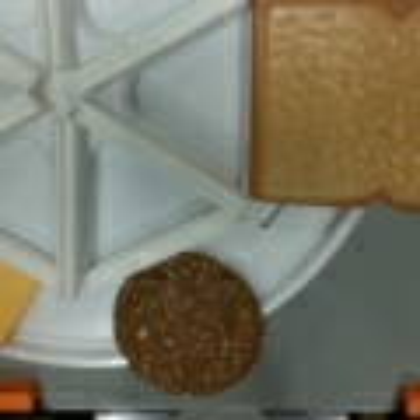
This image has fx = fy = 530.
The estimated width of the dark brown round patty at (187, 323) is 7.1cm.
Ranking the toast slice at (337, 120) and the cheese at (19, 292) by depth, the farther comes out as the cheese.
